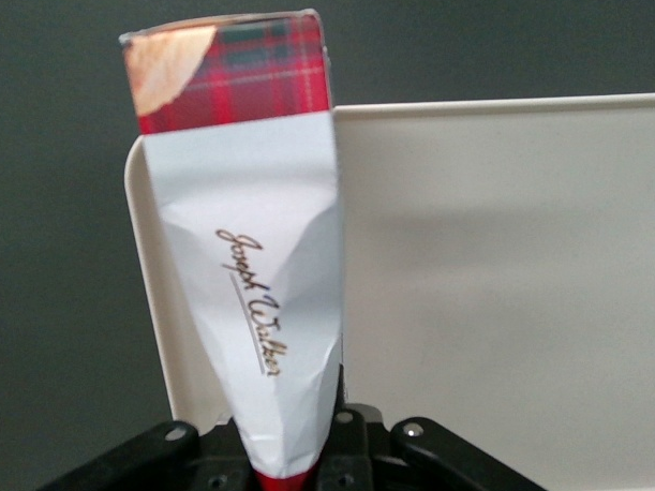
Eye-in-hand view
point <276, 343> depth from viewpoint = 8.6 centimeters.
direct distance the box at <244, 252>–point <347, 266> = 14.6 centimeters.
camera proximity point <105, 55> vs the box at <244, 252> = The box at <244, 252>.
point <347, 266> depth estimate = 22.5 centimeters.
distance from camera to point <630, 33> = 19.3 centimeters.
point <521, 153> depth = 20.8 centimeters.
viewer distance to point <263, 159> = 7.9 centimeters.
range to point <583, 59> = 19.6 centimeters.
